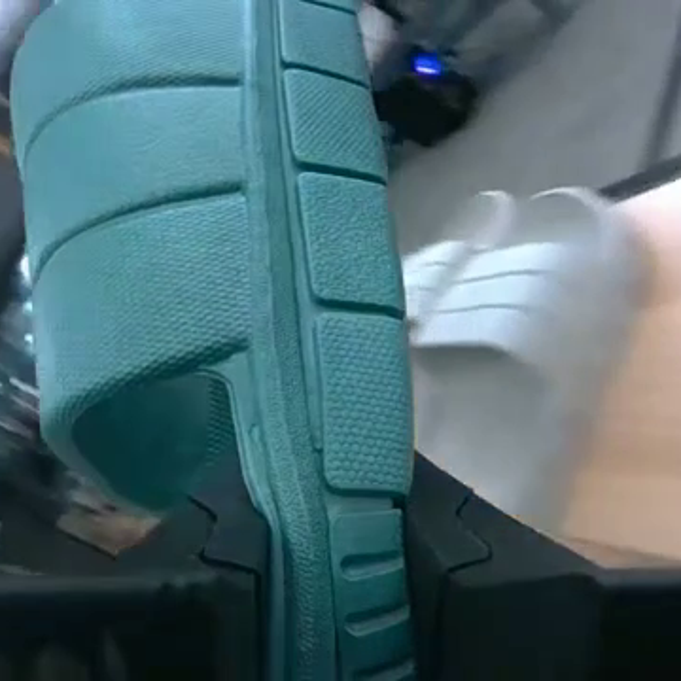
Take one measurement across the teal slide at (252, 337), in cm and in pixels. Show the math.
Actual size ≈ 5.6 cm
Edge pixels: (37, 359), (403, 323)
Apparent size = √((403 - 37)² + (359 - 323)²) = 368 px
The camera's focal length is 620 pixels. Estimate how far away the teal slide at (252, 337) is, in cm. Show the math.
Distance from the camera = focal length × actual size / apparent size = 620 × 5.6 / 368 = 9.4 cm
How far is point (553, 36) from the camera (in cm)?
293.6
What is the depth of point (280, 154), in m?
0.089
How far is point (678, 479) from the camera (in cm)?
24.5
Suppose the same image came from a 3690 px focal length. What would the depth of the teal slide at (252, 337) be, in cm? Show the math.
Distance from the camera = focal length × actual size / apparent size = 3690 × 5.6 / 368 = 56.2 cm
